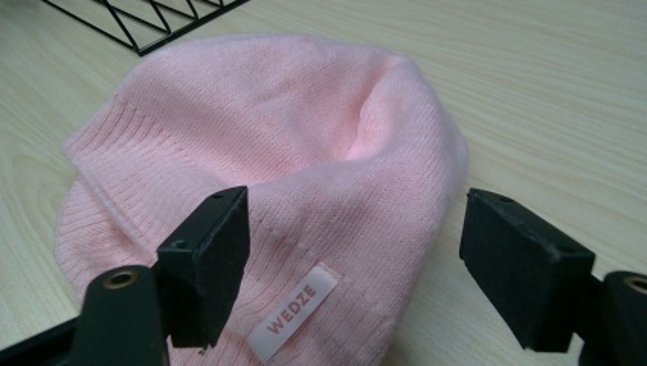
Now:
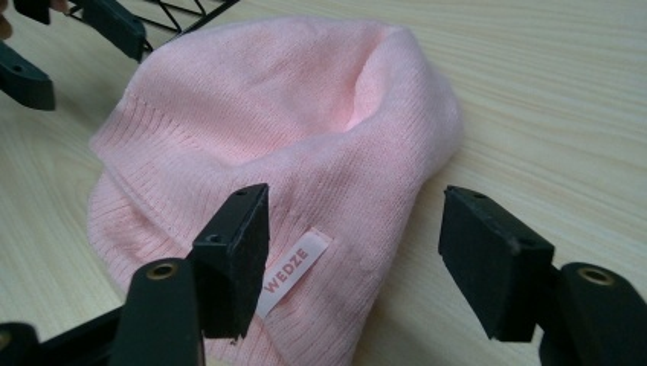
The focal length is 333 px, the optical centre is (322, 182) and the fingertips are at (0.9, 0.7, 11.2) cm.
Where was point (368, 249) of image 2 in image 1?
[385, 292]
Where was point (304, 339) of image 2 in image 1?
out of view
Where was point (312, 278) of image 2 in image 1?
[319, 318]
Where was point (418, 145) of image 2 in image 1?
[439, 186]
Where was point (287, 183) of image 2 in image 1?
[299, 214]
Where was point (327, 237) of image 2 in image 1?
[336, 274]
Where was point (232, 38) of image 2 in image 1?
[239, 51]
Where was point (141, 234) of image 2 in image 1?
[118, 253]
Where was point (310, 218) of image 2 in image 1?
[319, 252]
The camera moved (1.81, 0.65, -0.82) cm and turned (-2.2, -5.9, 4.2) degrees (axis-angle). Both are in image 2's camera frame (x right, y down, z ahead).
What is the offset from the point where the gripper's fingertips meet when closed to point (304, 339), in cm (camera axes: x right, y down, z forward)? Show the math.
In image 1: out of view, so can't triangulate
Depth by eye ≈ 12.5 cm
Right of the camera = (x - centre x) * depth / focal length = (304 - 322) * 12.5 / 333 = -0.7 cm
Down from the camera = (y - centre y) * depth / focal length = (339 - 182) * 12.5 / 333 = 5.9 cm
Offset = (right, down, depth) - fingertips = (-0.7, 5.9, 12.5) - (0.9, 0.7, 11.2) = (-1.6, 5.2, 1.3) cm
Is that point where the fingertips would close? no
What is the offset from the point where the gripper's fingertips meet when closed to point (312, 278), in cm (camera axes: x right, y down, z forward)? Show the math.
In image 1: (319, 318)
Lens distortion: small
Corrected for the turn = (319, 318) rotated by (2.2, 5.9, -4.2) degrees = (363, 303)
Shift in x = 363 - 312 = 51 px
Pixels from centre = 363 - 322 = 41 px
Depth = (focal length * move right - pixels from centre * move ahead) / shift = (333 * 1.81 - 41 * (-0.82)) / 51 = (602.73 - (-33.62)) / 51 = 636.35 / 51 = 12.5 cm
Right of the camera = (x - centre x) * depth / focal length = (312 - 322) * 12.5 / 333 = -0.4 cm
Down from the camera = (y - centre y) * depth / focal length = (278 - 182) * 12.5 / 333 = 3.6 cm
Offset = (right, down, depth) - fingertips = (-0.4, 3.6, 12.5) - (0.9, 0.7, 11.2) = (-1.3, 2.9, 1.3) cm
Is that point where the fingertips would close? no
